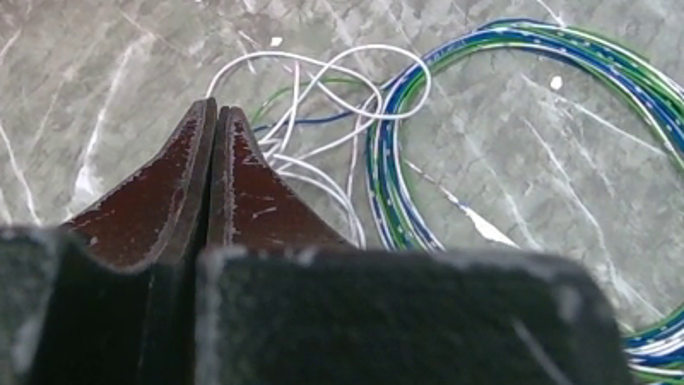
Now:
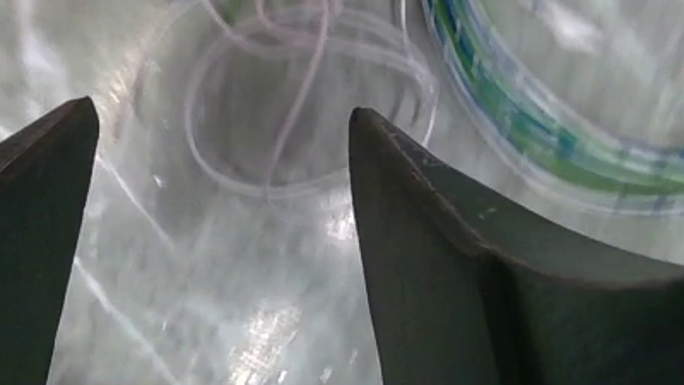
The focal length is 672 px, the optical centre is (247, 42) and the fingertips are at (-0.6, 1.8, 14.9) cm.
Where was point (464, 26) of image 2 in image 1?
[393, 204]
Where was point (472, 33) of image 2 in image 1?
[399, 210]
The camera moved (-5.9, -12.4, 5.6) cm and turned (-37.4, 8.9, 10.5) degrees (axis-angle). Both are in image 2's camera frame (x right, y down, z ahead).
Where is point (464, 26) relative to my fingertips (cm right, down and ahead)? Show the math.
In image 1: (393, 204)
Lens distortion: small
Without the rotation = (393, 204) rotated by (37.4, -8.9, -10.5) degrees = (275, -274)
Shift in y = -274 - 26 = -300 px
Pixels from centre = -274 - 42 = -316 px
Depth = (focal length * move down - pixels from centre * move ahead) / shift = (672 * (-12.4) - (-316) * 5.6) / (-300) = (-8332.8 - (-1769.6)) / (-300) = -6563.2 / (-300) = 21.9 cm
Right of the camera = (x - centre x) * depth / focal length = (464 - 247) * 21.9 / 672 = 7.1 cm
Down from the camera = (y - centre y) * depth / focal length = (26 - 42) * 21.9 / 672 = -0.5 cm
From the fingertips = (right, down, depth) - fingertips = (7.1, -0.5, 21.9) - (-0.6, 1.8, 14.9) = (7.7, -2.3, 7.0) cm
Between the fingers? no
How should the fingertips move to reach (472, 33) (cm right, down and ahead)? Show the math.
In image 1: (399, 210)
Lens distortion: small
Without the rotation = (399, 210) rotated by (37.4, -8.9, -10.5) degrees = (282, -268)
Shift in y = -268 - 33 = -301 px
Pixels from centre = -268 - 42 = -310 px
Depth = (focal length * move down - pixels from centre * move ahead) / shift = (672 * (-12.4) - (-310) * 5.6) / (-301) = (-8332.8 - (-1736)) / (-301) = -6596.8 / (-301) = 21.9 cm
Right of the camera = (x - centre x) * depth / focal length = (472 - 247) * 21.9 / 672 = 7.3 cm
Down from the camera = (y - centre y) * depth / focal length = (33 - 42) * 21.9 / 672 = -0.3 cm
From the fingertips = (right, down, depth) - fingertips = (7.3, -0.3, 21.9) - (-0.6, 1.8, 14.9) = (7.9, -2.1, 7.0) cm
Between the fingers? no
